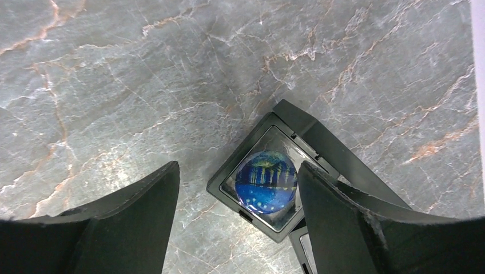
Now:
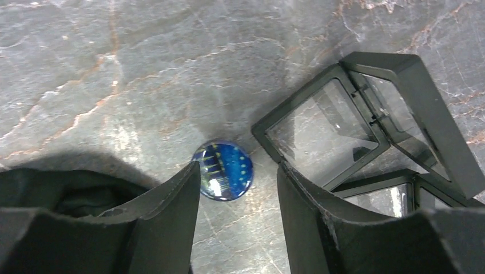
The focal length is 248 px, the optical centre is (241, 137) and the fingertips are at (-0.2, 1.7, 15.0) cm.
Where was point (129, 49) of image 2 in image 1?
[78, 134]
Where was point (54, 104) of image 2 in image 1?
[12, 197]
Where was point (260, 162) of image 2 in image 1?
[222, 214]
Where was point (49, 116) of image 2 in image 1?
[10, 208]
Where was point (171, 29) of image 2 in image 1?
[115, 109]
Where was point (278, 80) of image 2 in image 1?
[223, 136]
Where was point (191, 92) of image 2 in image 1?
[144, 161]
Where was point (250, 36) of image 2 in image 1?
[189, 102]
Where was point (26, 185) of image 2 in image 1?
out of view
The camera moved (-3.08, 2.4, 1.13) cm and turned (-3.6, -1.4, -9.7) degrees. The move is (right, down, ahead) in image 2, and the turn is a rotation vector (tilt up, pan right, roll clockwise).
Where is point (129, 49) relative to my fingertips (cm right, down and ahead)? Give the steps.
In image 1: (78, 134)
Lens distortion: small
Corrected for the turn = (78, 134) rotated by (3.6, 1.4, 9.7) degrees = (90, 92)
Parallax in y = 92 − 49 = 43 px
Pixels from centre = 92 − 137 = -45 px
Depth = (focal length × move down − pixels from centre × move ahead) ÷ parallax = (248 × 2.4 − (-45) × 1.13) ÷ 43 = (595.2 − (-50.85)) ÷ 43 = 646.05 ÷ 43 = 15.0 cm
Right of the camera = (x − centre x) × depth ÷ focal length = (129 − 241) × 15.0 ÷ 248 = -6.8 cm
Down from the camera = (y − centre y) × depth ÷ focal length = (49 − 137) × 15.0 ÷ 248 = -5.3 cm
Offset = (right, down, depth) − fingertips = (-6.8, -5.3, 15.0) − (-0.2, 1.7, 15.0) = (-6.6, -7.0, 0.0) cm
Between the fingers? no
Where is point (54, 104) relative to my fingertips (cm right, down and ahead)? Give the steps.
In image 1: (12, 197)
Lens distortion: small
Corrected for the turn = (12, 197) rotated by (3.6, 1.4, 9.7) degrees = (19, 142)
Parallax in y = 142 − 104 = 38 px
Pixels from centre = 142 − 137 = 5 px
Depth = (focal length × move down − pixels from centre × move ahead) ÷ parallax = (248 × 2.4 − 5 × 1.13) ÷ 38 = (595.2 − 5.65) ÷ 38 = 589.55 ÷ 38 = 15.5 cm
Right of the camera = (x − centre x) × depth ÷ focal length = (54 − 241) × 15.5 ÷ 248 = -11.7 cm
Down from the camera = (y − centre y) × depth ÷ focal length = (104 − 137) × 15.5 ÷ 248 = -2.1 cm
Offset = (right, down, depth) − fingertips = (-11.7, -2.1, 15.5) − (-0.2, 1.7, 15.0) = (-11.5, -3.8, 0.5) cm
Between the fingers? no
